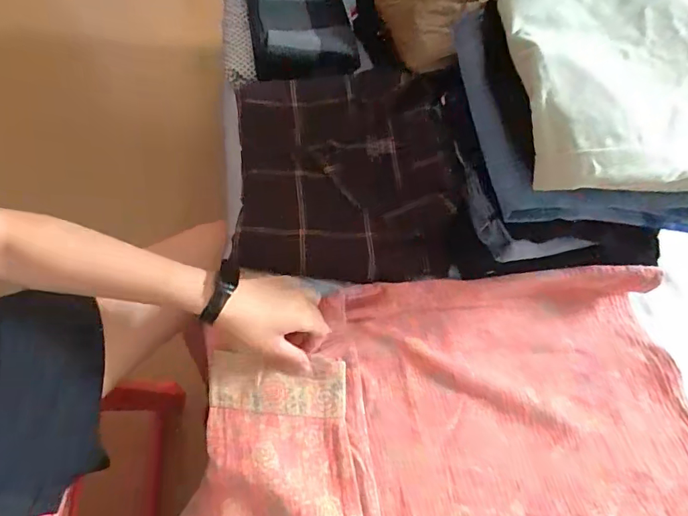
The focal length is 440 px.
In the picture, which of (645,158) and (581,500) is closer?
(645,158)

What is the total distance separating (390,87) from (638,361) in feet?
1.44

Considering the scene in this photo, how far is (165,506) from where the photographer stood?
0.86 metres

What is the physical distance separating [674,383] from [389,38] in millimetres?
537

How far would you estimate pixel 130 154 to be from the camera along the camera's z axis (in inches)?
80.36

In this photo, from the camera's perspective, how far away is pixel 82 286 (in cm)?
37.7

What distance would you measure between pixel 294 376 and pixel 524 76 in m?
0.36

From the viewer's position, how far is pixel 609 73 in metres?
0.41

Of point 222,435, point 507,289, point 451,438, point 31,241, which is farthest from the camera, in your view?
point 507,289

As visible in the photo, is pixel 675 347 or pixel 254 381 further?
pixel 675 347

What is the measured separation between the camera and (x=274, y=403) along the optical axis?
450mm

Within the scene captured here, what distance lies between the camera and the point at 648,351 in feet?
1.80

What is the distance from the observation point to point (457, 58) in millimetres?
559

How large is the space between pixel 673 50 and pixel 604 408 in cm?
36.0

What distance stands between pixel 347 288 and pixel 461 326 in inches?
5.34

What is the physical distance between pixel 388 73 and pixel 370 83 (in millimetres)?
28

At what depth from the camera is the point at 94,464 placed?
1.516 feet

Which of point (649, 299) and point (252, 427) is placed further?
point (649, 299)

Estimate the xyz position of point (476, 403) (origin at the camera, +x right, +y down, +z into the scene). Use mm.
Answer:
(134, 148, 494)

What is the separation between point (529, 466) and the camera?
47.5cm

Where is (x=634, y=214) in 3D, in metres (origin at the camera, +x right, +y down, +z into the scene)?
(0.282, -0.046, 0.462)

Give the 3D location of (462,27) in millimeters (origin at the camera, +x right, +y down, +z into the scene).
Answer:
(148, -296, 553)

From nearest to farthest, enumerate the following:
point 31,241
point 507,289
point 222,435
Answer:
point 31,241, point 222,435, point 507,289
